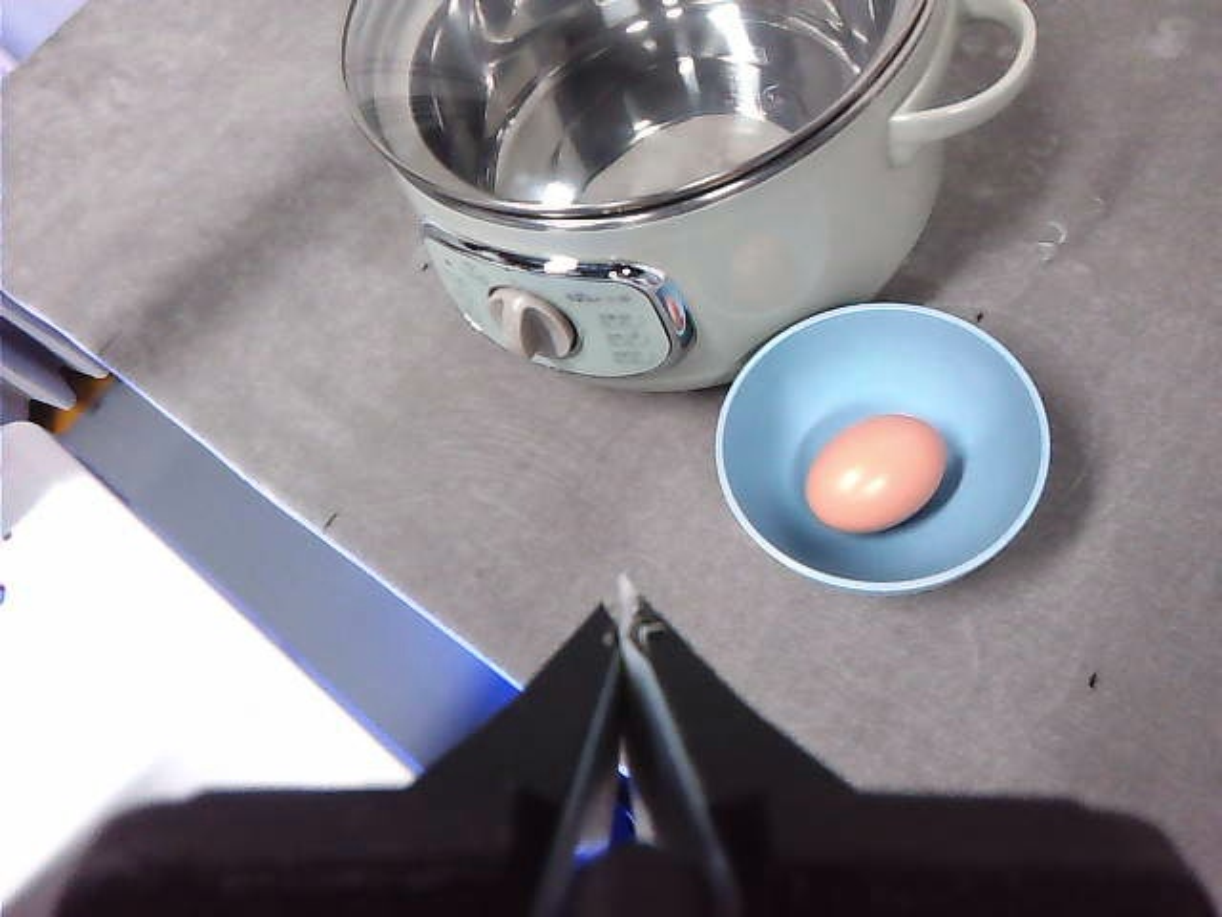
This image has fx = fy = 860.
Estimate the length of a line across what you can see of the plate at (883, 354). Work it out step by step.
Physical size ~ 12.2 cm
Edge pixels: (716, 448), (1049, 448)
Size in the image = 1049 - 716 = 333 px
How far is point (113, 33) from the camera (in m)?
0.696
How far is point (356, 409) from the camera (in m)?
0.466
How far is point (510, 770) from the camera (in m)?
0.081
